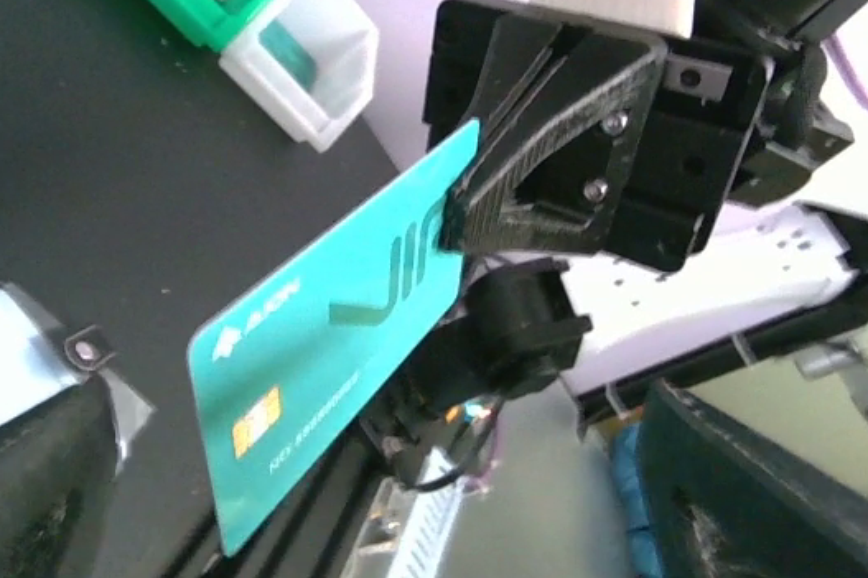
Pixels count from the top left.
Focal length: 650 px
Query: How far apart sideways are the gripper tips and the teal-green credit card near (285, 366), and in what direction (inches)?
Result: left: 0.6 in
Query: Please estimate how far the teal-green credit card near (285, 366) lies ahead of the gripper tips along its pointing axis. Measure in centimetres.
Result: 1.2 cm
